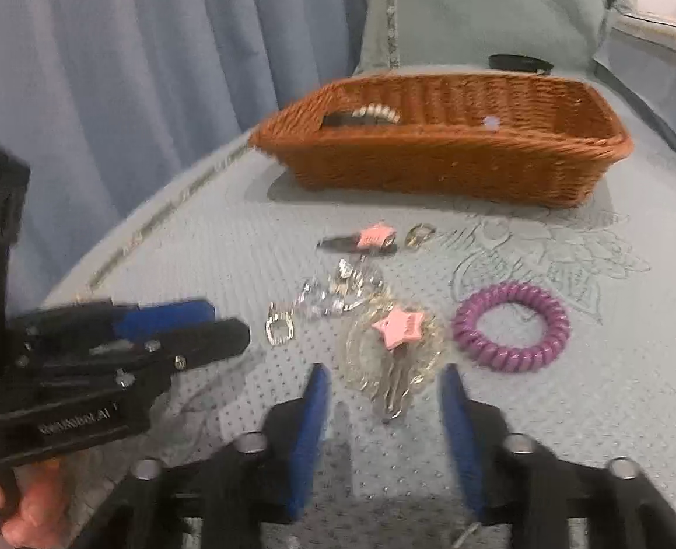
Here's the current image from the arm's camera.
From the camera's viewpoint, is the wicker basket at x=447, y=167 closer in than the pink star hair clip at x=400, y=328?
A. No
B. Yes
A
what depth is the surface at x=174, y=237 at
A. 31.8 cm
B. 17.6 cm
A
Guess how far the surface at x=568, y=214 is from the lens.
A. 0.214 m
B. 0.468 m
A
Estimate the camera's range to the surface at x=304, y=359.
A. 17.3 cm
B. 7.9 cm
A
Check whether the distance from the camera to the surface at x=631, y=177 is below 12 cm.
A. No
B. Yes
A
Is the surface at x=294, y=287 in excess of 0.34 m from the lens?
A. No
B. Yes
A
